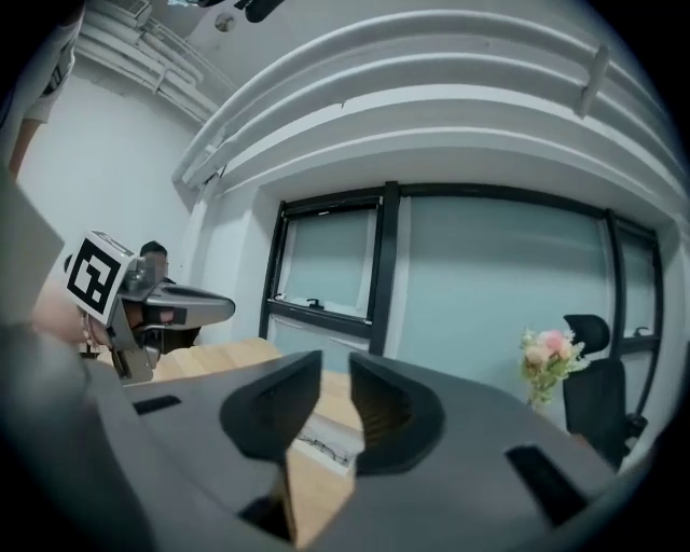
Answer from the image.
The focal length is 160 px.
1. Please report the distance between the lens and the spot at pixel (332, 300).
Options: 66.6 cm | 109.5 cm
109.5 cm
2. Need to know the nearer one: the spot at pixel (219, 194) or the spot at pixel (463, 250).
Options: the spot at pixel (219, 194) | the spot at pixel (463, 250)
the spot at pixel (463, 250)
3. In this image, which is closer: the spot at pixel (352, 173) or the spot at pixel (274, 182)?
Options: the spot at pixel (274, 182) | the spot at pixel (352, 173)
the spot at pixel (352, 173)
